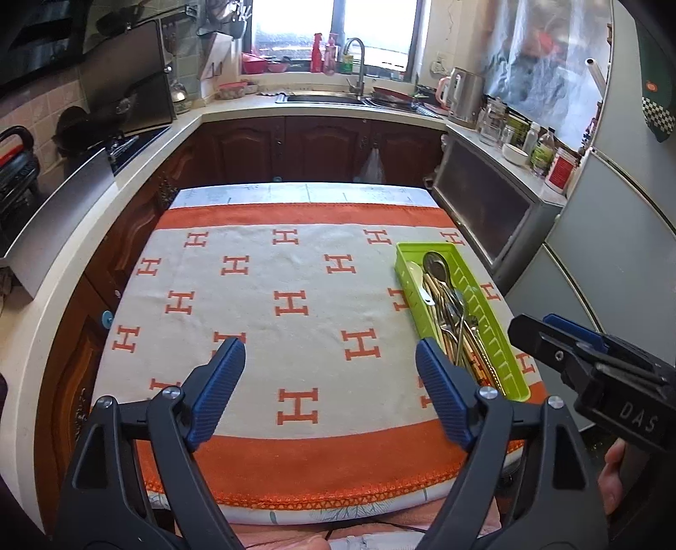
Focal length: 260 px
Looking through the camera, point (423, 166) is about 45.0 inches away.
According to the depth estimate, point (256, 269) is 16.1 inches from the camera.
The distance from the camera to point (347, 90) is 50.0 inches.
